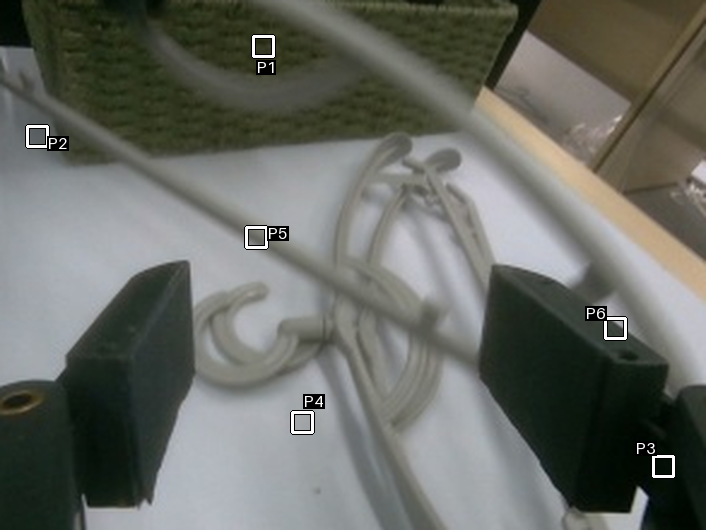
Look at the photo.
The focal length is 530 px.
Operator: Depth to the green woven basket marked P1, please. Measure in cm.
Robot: 36.7 cm.
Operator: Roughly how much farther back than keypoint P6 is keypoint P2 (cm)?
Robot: 28.3 cm.
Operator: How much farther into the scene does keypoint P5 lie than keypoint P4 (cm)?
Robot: 7.8 cm.
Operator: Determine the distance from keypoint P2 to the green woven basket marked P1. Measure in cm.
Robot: 18.1 cm.
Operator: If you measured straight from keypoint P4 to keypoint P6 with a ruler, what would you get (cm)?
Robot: 21.3 cm.
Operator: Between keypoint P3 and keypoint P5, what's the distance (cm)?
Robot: 29.9 cm.
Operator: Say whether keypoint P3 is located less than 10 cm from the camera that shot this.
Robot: Yes.
